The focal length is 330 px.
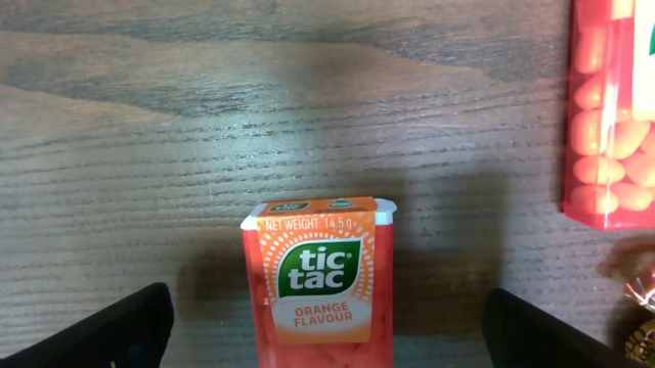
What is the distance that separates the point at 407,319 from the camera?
10.2 centimetres

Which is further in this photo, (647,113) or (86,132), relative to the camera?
(86,132)

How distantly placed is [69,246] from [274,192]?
0.226ft

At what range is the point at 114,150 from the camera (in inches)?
3.87

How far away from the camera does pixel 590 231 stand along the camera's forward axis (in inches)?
3.70

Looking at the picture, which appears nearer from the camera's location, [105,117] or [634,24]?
[634,24]

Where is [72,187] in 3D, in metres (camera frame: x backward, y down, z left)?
(-0.101, 0.001, 0.076)

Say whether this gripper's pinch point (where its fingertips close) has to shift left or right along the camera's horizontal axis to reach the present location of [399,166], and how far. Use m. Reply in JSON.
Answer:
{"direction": "right", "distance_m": 0.022}

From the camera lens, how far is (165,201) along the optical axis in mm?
100

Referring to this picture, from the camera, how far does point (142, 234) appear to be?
4.02 inches

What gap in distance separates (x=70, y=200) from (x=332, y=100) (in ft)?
0.282

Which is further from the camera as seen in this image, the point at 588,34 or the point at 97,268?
the point at 97,268

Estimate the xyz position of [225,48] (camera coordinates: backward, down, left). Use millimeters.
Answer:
(-91, -38, 26)

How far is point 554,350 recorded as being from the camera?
65mm

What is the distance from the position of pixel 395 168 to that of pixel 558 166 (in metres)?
0.045

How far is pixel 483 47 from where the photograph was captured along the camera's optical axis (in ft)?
0.287

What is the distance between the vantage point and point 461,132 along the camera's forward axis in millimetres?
92

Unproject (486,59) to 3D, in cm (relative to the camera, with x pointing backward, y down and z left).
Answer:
(-8.8, -3.3, -4.4)

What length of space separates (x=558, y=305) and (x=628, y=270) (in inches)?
0.85

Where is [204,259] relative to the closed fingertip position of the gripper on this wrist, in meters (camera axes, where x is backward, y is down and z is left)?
(-0.006, -0.013, 0.036)

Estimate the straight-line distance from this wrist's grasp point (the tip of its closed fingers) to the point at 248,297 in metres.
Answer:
0.024

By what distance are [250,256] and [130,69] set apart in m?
0.063

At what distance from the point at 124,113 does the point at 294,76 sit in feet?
0.168

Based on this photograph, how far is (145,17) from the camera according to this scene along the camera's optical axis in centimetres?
9.1
